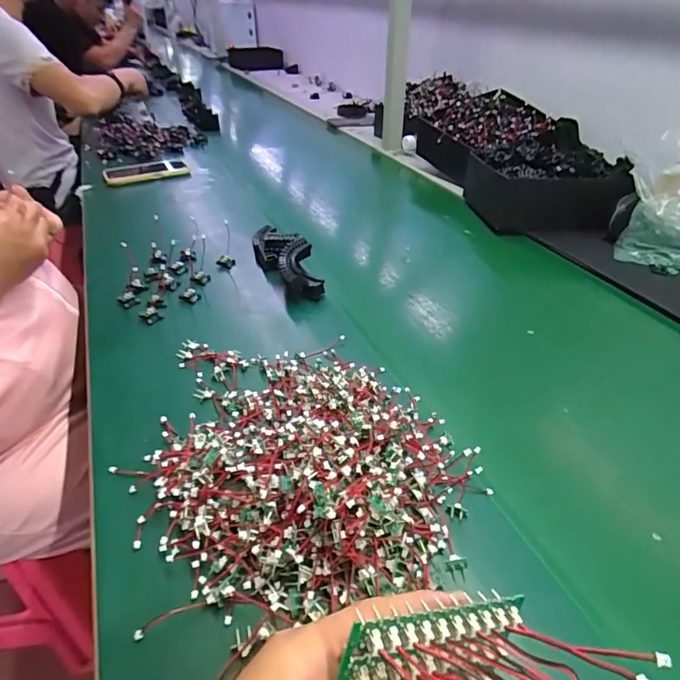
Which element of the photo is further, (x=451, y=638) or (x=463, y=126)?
(x=463, y=126)

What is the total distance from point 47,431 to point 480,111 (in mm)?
1003

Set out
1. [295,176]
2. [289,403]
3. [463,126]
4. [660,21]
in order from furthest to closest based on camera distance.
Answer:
[295,176] > [660,21] > [463,126] > [289,403]

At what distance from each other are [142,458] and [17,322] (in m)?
0.316

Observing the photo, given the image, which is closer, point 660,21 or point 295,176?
point 660,21

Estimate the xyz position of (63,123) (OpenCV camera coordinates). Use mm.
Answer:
(-980, -767, 1696)

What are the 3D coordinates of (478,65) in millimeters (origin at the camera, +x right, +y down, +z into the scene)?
(387, -766, 1334)

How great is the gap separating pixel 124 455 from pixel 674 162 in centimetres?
90.0

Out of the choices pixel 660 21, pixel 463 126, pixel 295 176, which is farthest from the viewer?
pixel 295 176

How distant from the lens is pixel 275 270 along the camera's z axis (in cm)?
69.9

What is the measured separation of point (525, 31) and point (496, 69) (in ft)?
0.366

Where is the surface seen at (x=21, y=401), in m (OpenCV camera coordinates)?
(-0.385, 0.074, 0.579)

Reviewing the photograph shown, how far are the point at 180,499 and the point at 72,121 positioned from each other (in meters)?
1.743

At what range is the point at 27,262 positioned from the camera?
557mm

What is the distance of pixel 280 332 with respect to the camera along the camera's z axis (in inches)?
23.44

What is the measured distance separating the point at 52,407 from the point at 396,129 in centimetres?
109.0

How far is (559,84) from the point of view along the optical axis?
1395mm

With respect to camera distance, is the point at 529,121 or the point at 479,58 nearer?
the point at 529,121

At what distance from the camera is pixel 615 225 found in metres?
0.785

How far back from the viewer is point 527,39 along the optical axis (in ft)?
4.234

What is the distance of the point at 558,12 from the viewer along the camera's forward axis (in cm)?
122.9

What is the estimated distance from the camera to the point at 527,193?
2.685 ft

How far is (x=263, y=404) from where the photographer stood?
0.451 m
